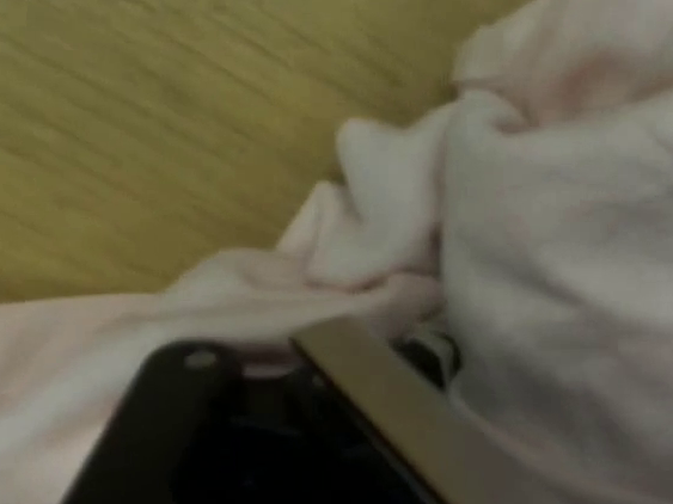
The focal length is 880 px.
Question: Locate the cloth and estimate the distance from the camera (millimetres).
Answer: 641,217, 106 mm

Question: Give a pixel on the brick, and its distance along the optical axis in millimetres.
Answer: Not in frame.

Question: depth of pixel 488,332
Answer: 116 mm.

